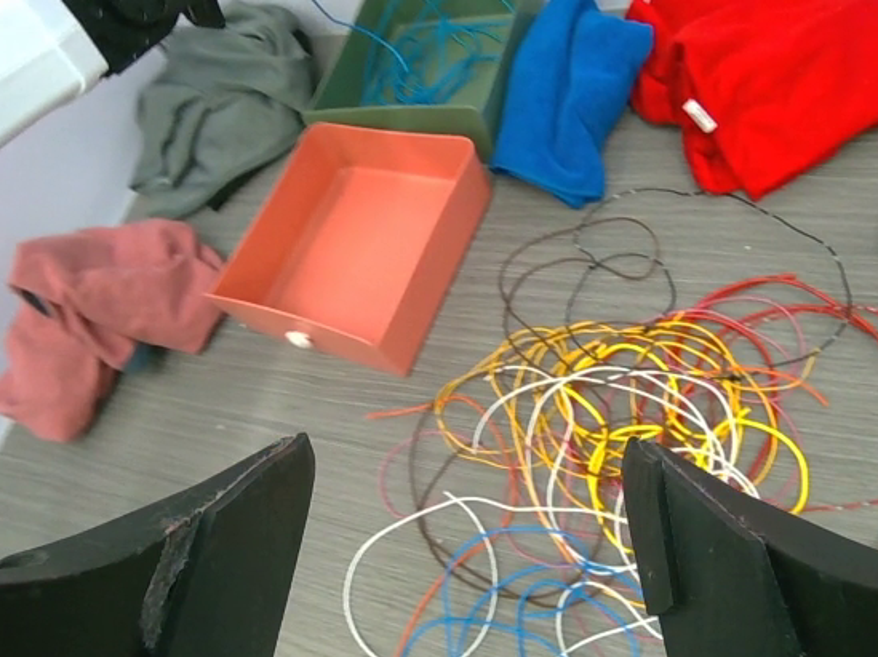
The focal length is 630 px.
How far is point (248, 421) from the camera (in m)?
0.54
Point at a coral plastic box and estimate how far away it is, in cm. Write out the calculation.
Location: (343, 267)
Opposite edges: (304, 346), (405, 132)
Apparent size = sqrt((405 - 304)**2 + (346 - 132)**2) = 237 px
Physical size ~ 20.6 cm
Distance = focal length * physical size / apparent size = 630 * 20.6 / 237 = 54.8 cm
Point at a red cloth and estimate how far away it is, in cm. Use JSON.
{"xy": [790, 75], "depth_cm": 45.3}
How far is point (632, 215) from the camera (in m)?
0.50
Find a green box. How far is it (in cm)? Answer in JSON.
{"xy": [470, 115], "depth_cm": 52.1}
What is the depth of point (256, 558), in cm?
11.4
